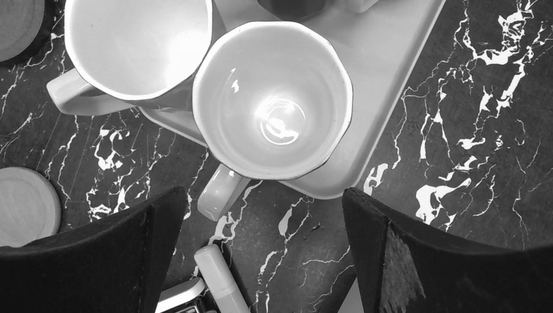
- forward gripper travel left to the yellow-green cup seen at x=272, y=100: 4.5 cm
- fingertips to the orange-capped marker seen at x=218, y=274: 13.8 cm
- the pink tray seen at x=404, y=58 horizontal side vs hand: right
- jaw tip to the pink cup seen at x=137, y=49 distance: 11.2 cm
